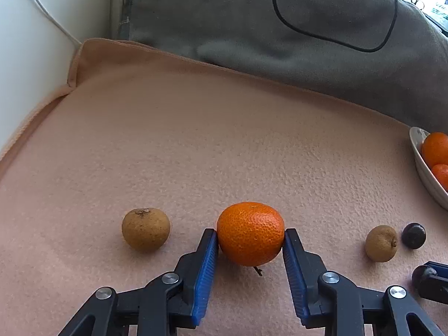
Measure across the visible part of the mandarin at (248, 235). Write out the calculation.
Real size ~ 3.4 cm
Edge pixels: (235, 263), (264, 204)
Size in pixels = sqrt((264 - 235)**2 + (263 - 204)**2) = 66 px
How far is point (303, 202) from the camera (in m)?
0.170
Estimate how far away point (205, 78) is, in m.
0.249
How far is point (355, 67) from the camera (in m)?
0.239
